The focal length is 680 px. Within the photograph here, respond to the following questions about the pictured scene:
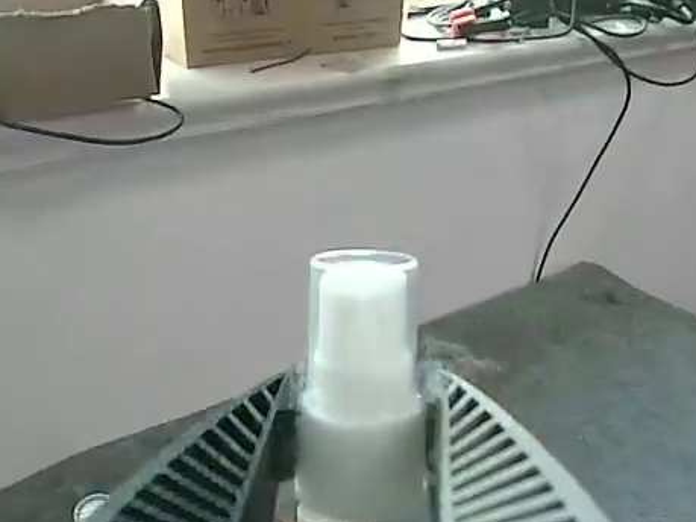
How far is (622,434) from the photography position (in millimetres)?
556

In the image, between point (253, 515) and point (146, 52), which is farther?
point (146, 52)

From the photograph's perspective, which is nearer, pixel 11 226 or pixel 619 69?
pixel 11 226

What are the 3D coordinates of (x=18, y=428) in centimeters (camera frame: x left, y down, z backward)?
(22.8, 11.6, -46.6)

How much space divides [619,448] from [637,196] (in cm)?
28.3

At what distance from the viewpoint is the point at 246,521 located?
9.7 centimetres

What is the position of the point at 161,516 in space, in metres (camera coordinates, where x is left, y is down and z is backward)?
(0.025, 0.034, -0.090)

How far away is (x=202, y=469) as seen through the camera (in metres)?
0.10

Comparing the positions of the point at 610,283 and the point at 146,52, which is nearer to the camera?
the point at 146,52

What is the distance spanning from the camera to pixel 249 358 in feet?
1.80

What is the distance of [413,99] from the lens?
50.6 centimetres

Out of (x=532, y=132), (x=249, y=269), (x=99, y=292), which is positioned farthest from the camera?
(x=532, y=132)

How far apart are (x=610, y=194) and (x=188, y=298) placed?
1.405ft

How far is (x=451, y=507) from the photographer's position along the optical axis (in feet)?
0.30

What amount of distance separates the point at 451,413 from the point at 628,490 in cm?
45.2

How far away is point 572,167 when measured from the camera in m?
0.64

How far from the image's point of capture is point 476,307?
67.4 centimetres

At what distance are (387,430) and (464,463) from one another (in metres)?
0.02

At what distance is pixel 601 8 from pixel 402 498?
0.58 m

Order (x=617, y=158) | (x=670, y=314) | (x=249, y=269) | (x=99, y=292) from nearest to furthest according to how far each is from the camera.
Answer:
1. (x=99, y=292)
2. (x=249, y=269)
3. (x=617, y=158)
4. (x=670, y=314)

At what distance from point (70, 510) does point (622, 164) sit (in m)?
0.57

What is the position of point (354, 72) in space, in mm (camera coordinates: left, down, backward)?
(-4, -125, -460)

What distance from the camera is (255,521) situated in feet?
0.33
